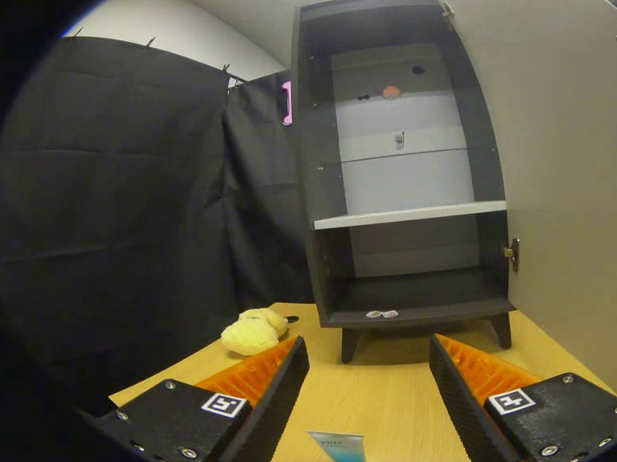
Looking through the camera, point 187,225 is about 1.00 m away.
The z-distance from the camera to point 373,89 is 0.64 m.
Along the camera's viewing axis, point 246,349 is 0.50 m out.
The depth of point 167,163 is 0.94 m.
